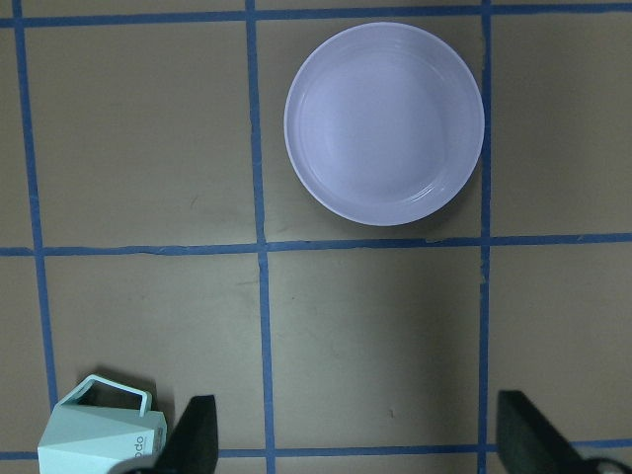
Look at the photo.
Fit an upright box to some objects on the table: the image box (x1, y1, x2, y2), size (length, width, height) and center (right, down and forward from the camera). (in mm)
white plate: [284, 23, 484, 225]; [196, 196, 20]; [70, -114, 475] mm

